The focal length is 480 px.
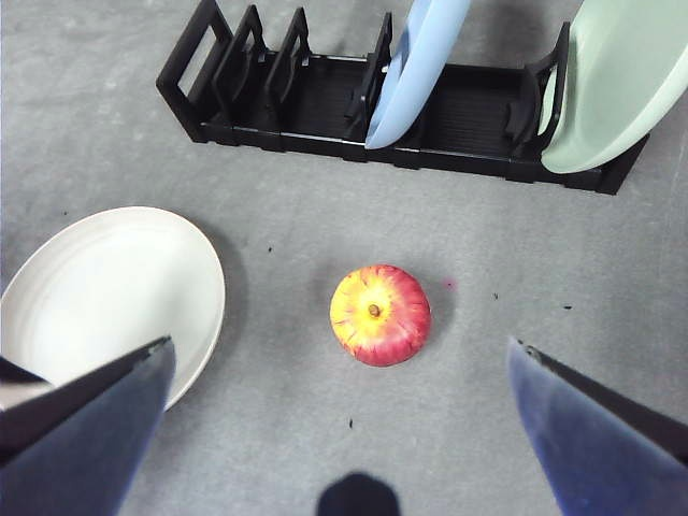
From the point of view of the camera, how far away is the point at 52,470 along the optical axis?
80 millimetres

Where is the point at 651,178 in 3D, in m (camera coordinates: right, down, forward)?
(0.252, -0.066, 0.411)

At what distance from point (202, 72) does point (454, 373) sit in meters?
0.38

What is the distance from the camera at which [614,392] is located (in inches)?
4.08

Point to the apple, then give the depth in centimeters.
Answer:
(381, 315), 32.8 centimeters

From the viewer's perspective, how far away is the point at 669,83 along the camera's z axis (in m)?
0.27

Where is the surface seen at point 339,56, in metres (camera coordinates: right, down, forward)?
(-0.014, -0.202, 0.490)

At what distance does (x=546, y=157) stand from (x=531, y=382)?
1.047 feet

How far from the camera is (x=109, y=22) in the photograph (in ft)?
1.96

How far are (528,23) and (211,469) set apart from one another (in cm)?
51.2

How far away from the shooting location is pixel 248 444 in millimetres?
360

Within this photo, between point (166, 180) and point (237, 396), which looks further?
point (166, 180)

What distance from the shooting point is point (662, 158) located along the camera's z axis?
0.42m

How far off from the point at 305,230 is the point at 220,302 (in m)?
0.10

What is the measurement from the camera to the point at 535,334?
367mm

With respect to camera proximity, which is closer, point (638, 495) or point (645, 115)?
point (638, 495)

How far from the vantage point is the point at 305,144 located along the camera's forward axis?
459 mm

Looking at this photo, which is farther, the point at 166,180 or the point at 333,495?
the point at 166,180
